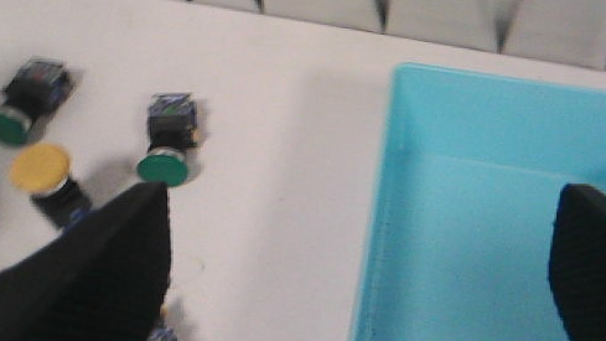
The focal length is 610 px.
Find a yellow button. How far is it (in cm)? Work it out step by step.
Pixel: (39, 169)
Opposite edges: (10, 168), (68, 168)
Size in the image = 68 - 10 = 58 px
True size ≈ 3.7 cm
Distance from the camera = focal length · true size / size in the image = 610 · 3.7 / 58 = 38.9 cm
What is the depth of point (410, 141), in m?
0.512
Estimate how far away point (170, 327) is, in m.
0.425
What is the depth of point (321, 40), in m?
0.611
